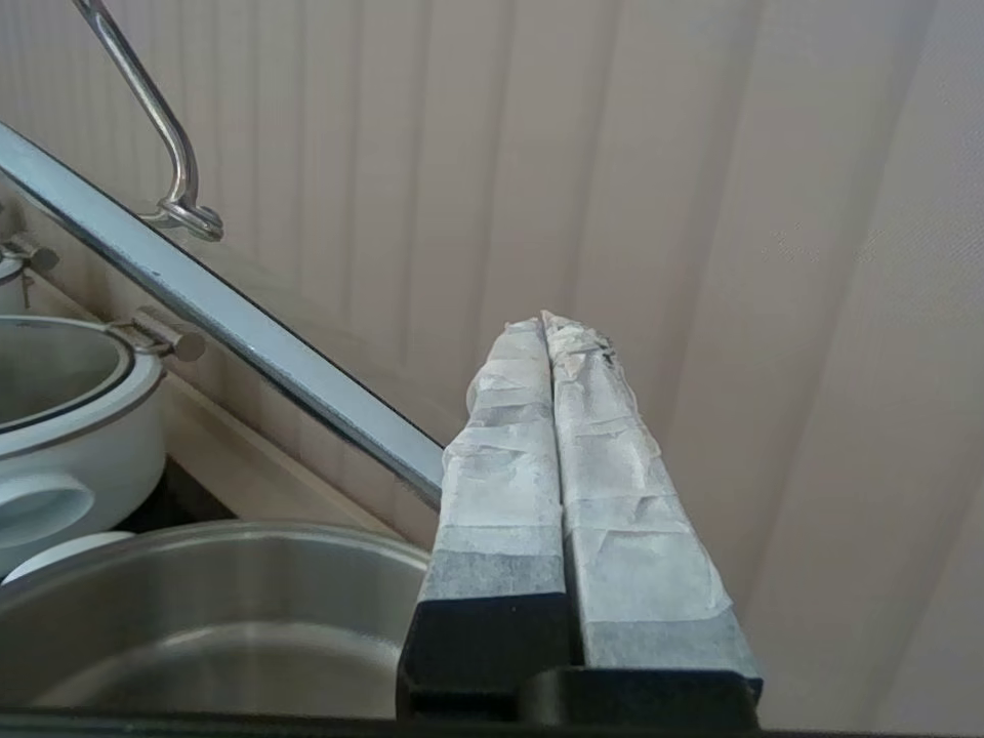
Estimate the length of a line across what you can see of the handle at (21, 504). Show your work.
Physical size ≈ 4.6 cm
Opposite edges: (13, 478), (34, 540)
Size in pixels = √((34 - 13)² + (540 - 478)²) = 65 px
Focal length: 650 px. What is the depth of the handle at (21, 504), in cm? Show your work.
Depth = focal length · physical size / size in pixels = 650 · 4.6 / 65 = 46.0 cm
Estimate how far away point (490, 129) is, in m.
0.394
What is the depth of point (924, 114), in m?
0.254
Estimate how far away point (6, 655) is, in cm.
31.9
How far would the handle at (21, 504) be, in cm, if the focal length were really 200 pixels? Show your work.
Depth = focal length · physical size / size in pixels = 200 · 4.6 / 65 = 14.2 cm
